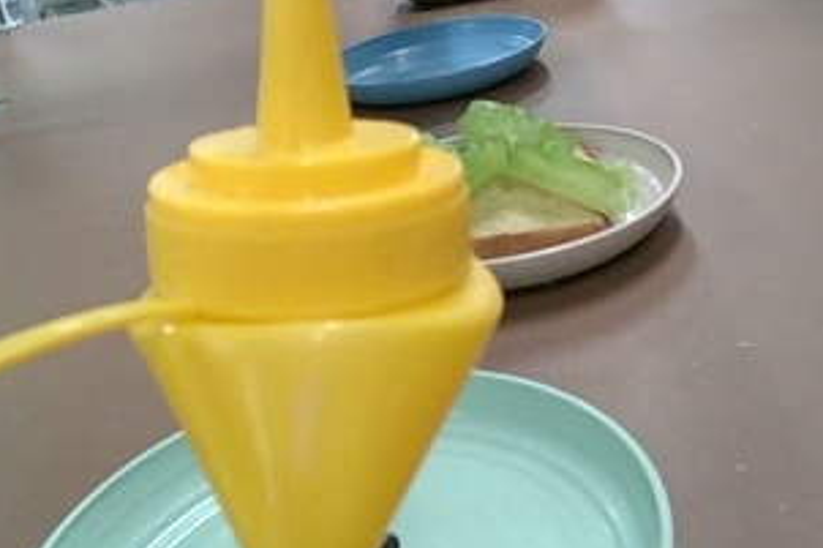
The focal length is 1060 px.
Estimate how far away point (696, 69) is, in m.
0.801
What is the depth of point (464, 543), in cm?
33.2
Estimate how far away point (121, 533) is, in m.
0.356
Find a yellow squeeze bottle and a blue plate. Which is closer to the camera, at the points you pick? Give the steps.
Yellow squeeze bottle: at (309, 230), depth ≈ 10.9 cm
Blue plate: at (404, 53), depth ≈ 95.7 cm
Comparison: 10.9 < 95.7
Closer to the camera: yellow squeeze bottle
